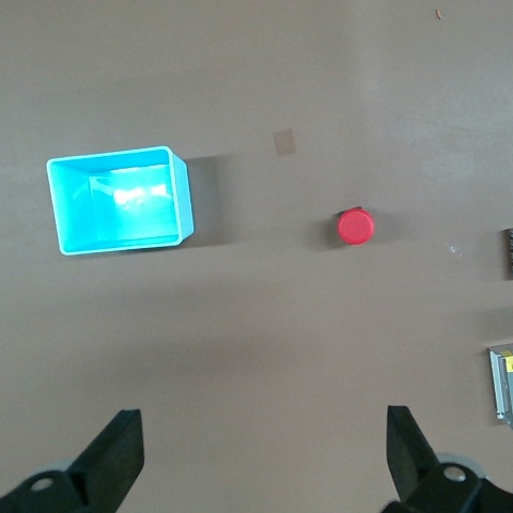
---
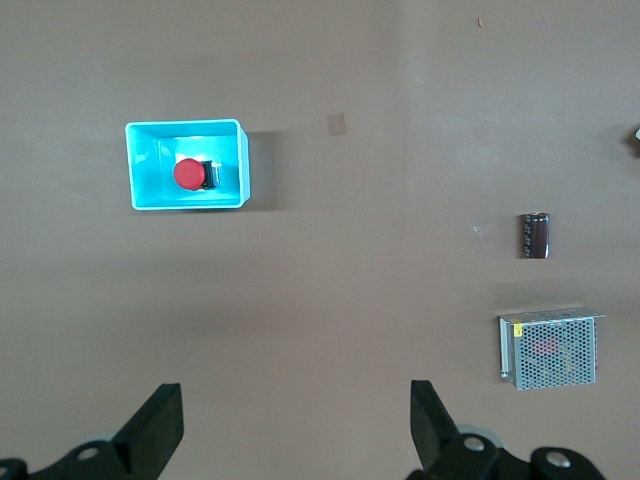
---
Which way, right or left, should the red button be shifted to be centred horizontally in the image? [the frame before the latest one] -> left
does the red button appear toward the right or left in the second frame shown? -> left
